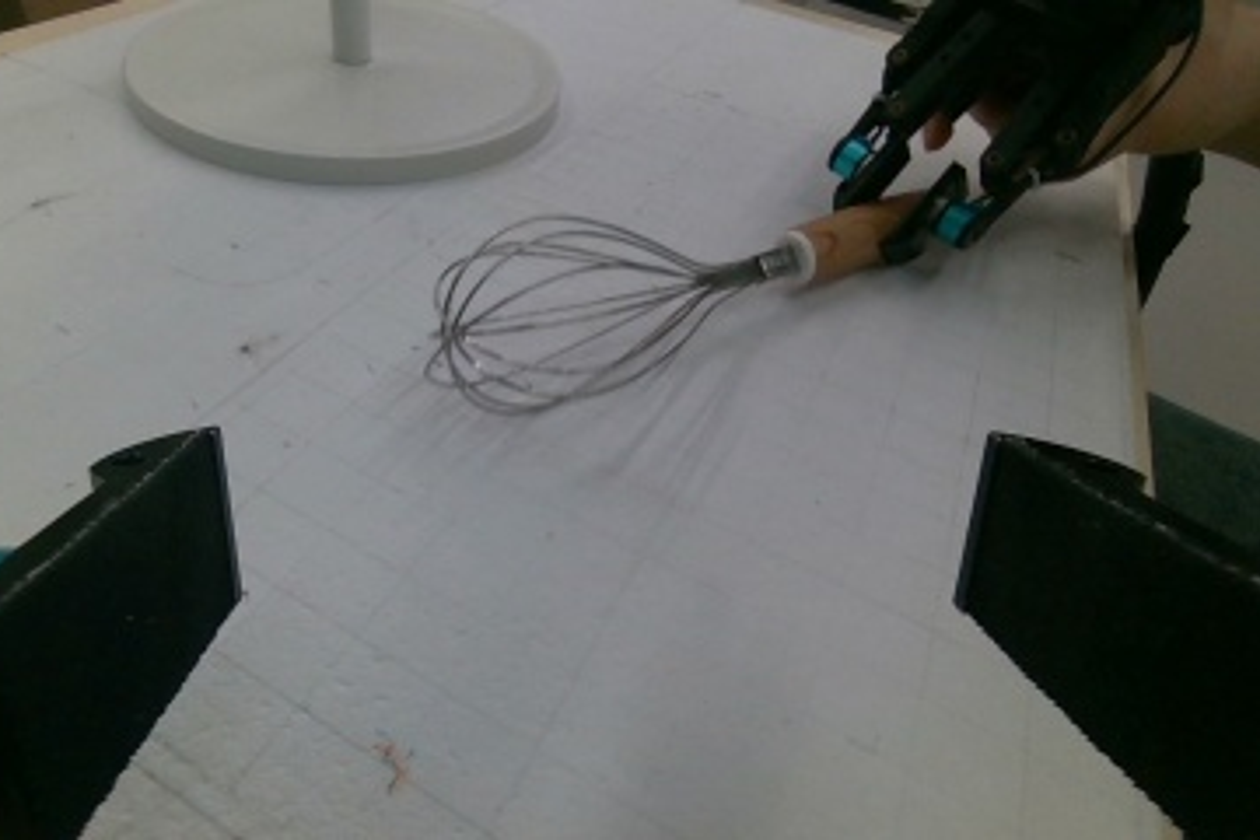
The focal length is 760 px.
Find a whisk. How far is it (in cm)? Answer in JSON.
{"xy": [575, 306], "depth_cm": 27.0}
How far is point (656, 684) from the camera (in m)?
0.17
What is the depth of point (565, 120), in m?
0.38
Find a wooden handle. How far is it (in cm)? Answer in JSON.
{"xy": [845, 236], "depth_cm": 28.9}
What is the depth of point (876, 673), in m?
0.18
